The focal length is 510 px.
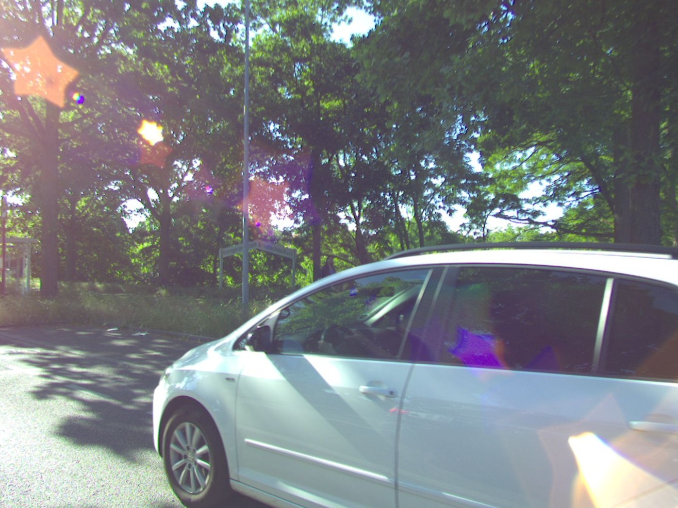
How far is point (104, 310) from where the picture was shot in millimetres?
12724

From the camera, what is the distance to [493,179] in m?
28.2

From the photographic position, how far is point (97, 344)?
9828 mm

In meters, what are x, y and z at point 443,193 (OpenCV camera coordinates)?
(5.17, -2.92, 26.04)

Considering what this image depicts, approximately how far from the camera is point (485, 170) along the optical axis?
90.0ft

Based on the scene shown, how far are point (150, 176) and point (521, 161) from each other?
1844 cm

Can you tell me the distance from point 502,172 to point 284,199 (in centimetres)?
1281

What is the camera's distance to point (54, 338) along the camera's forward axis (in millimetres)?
10727

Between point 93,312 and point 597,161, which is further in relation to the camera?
point 597,161

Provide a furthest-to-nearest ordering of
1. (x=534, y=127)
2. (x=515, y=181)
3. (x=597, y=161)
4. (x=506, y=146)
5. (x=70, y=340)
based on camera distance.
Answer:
(x=515, y=181) > (x=597, y=161) > (x=506, y=146) > (x=70, y=340) > (x=534, y=127)

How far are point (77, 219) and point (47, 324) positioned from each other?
2118cm

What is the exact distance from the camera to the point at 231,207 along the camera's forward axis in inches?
739

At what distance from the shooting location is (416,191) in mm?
15891

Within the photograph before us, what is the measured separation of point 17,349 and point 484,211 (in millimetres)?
17113

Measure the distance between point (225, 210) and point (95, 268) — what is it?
16964mm

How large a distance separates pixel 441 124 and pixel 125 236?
3400 centimetres

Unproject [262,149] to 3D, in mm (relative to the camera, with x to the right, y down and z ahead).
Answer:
(-2831, -3770, 18859)

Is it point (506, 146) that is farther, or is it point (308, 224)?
point (308, 224)

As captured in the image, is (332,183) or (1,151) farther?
(1,151)

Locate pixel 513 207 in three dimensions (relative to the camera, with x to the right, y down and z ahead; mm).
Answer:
(7177, -1873, 21715)

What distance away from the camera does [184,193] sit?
2492cm

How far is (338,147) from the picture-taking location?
15348 mm

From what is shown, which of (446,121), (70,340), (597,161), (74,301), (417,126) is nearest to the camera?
(446,121)
